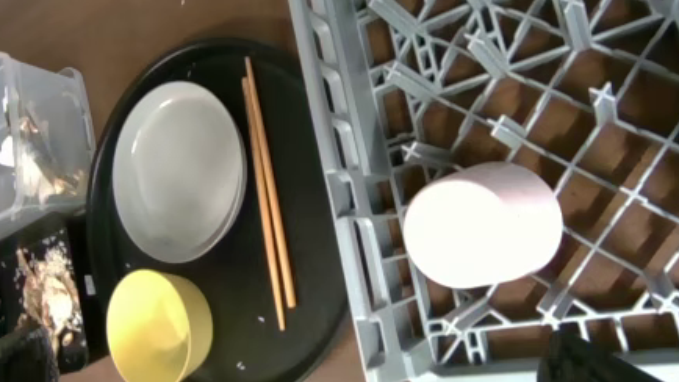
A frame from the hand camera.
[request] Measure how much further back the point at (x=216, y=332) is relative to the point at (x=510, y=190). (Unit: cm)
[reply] Approximately 22.1 centimetres
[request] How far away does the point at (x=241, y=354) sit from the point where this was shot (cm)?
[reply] Approximately 48.8 centimetres
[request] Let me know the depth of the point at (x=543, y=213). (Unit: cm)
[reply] Approximately 30.0 centimetres
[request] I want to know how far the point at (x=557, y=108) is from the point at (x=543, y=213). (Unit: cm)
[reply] Approximately 10.1 centimetres
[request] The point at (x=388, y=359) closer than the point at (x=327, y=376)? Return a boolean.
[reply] True
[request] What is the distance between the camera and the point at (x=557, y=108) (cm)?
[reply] Approximately 36.4 centimetres
